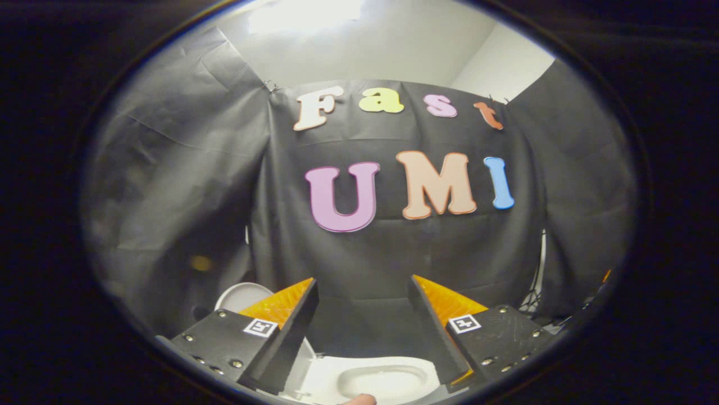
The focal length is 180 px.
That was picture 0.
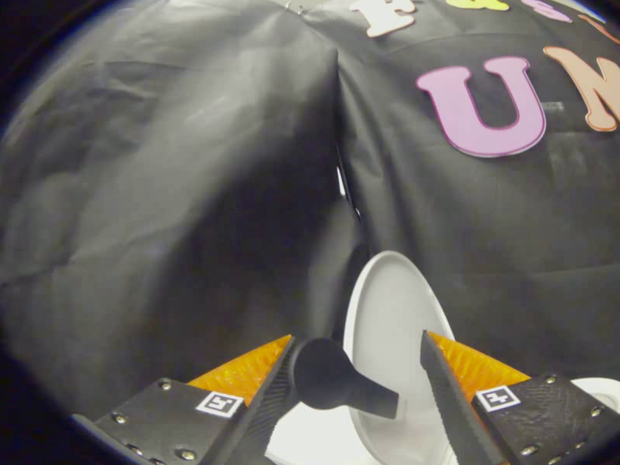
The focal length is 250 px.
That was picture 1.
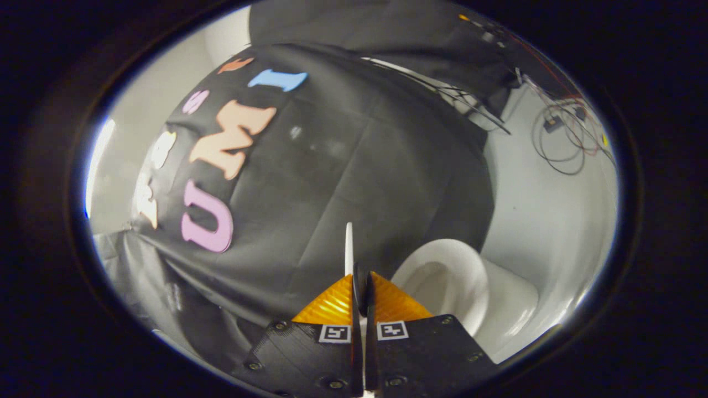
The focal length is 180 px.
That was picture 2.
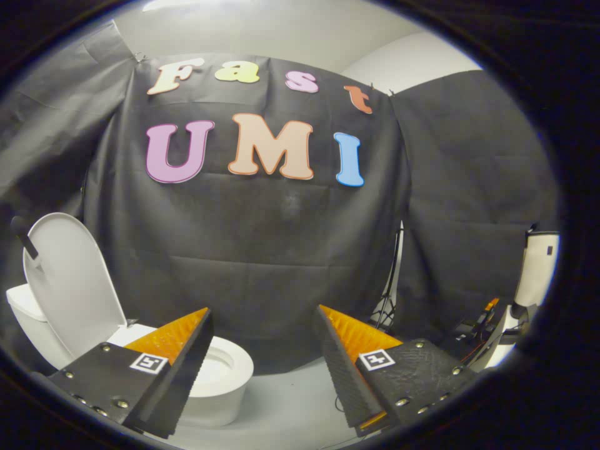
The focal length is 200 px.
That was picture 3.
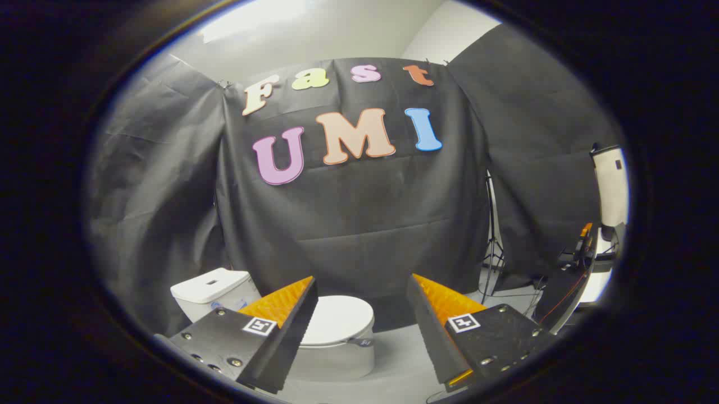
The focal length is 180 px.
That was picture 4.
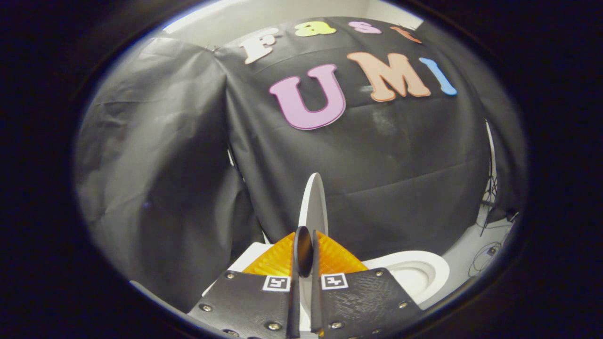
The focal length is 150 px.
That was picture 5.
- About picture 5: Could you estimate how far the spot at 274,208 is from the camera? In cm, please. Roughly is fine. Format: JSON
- {"estimate_cm": 65}
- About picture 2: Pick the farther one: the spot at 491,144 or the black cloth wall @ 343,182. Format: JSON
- {"estimate": "spot at 491,144"}
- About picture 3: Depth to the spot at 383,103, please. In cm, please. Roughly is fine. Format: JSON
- {"estimate_cm": 113}
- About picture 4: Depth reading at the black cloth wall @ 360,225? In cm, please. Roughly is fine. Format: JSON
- {"estimate_cm": 85}
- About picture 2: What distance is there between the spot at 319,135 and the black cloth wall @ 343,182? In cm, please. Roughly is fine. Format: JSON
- {"estimate_cm": 22}
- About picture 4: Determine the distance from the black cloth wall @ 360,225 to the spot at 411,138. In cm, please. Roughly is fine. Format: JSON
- {"estimate_cm": 57}
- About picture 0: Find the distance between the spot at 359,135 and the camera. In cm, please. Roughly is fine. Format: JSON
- {"estimate_cm": 82}
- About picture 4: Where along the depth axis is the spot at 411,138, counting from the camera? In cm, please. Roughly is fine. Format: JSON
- {"estimate_cm": 88}
